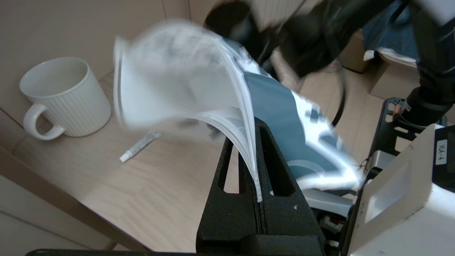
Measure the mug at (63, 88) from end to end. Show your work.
Real size ≈ 12.8 cm
Edge pixels: (60, 57), (69, 136)
Size in the image = √((69 − 60)² + (136 − 57)²) = 80 px
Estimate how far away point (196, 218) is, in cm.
30.9
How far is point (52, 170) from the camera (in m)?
0.348
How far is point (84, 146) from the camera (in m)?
0.373
